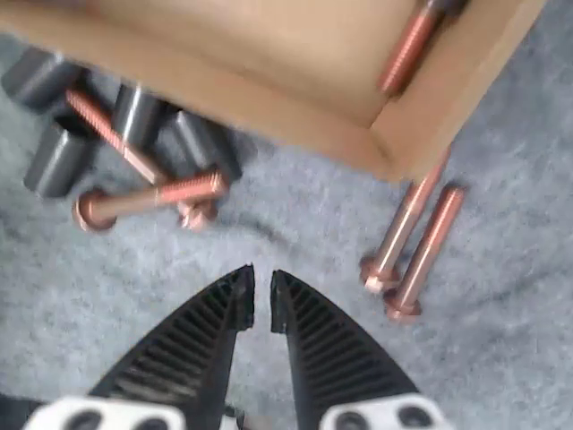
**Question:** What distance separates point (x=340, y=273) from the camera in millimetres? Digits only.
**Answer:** 210

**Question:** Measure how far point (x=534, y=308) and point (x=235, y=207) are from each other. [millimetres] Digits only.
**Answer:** 167

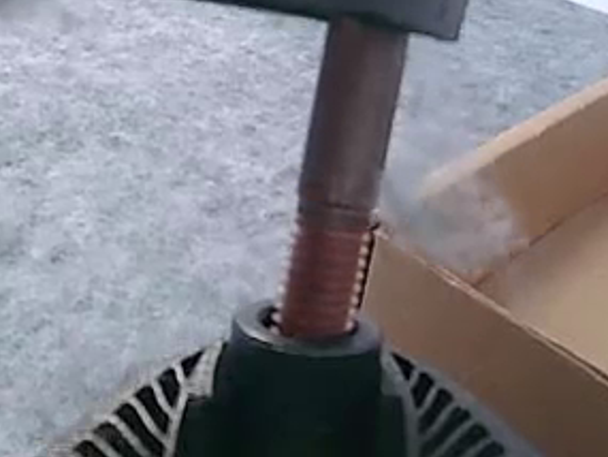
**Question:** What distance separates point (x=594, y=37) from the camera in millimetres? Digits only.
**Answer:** 458

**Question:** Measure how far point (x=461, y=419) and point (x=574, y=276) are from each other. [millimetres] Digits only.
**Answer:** 181

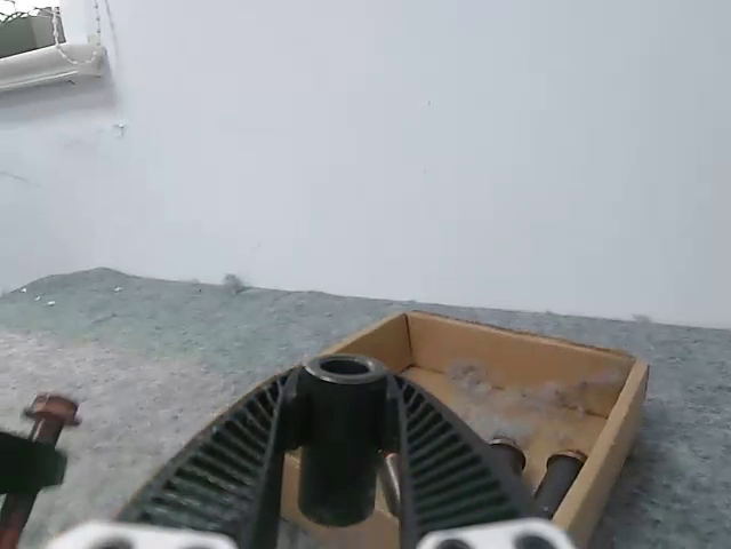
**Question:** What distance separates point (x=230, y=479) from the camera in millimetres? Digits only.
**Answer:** 85

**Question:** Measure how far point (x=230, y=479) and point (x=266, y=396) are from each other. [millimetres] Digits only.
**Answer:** 24

